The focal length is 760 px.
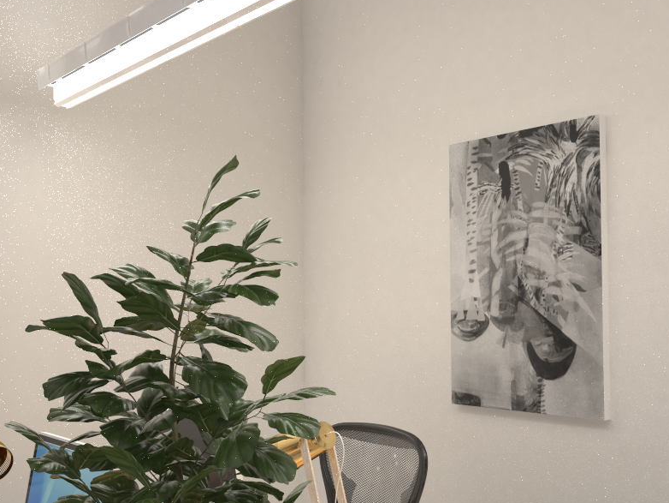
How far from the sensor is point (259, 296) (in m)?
1.04

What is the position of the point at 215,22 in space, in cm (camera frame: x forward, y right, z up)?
(221, -34, 66)

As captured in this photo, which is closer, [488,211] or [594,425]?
[594,425]

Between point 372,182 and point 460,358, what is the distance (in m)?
1.06

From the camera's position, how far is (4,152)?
3.20 meters

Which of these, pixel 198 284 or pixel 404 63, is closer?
pixel 198 284

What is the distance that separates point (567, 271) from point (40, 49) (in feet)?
8.01

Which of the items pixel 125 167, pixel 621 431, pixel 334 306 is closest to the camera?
pixel 621 431

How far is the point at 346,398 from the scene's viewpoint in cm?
401

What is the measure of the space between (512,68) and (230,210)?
1.57m

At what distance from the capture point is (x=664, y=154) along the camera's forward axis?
2.86 metres

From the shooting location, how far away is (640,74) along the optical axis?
9.67 ft

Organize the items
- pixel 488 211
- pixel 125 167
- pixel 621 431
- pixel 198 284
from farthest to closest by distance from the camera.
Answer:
1. pixel 125 167
2. pixel 488 211
3. pixel 621 431
4. pixel 198 284

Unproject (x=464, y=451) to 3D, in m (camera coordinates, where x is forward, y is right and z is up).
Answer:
(3.43, 0.59, -0.91)

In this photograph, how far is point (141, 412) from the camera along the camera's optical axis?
1.28 meters

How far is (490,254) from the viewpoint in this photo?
334 centimetres

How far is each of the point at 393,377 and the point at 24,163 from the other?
6.52 ft

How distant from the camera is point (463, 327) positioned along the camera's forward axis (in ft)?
11.2

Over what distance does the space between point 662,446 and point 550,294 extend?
705 mm

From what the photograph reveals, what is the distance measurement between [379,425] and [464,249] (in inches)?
35.3

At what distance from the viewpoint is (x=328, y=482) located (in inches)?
125

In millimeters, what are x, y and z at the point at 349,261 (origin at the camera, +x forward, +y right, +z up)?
(4046, 79, -56)

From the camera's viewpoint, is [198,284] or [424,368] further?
[424,368]
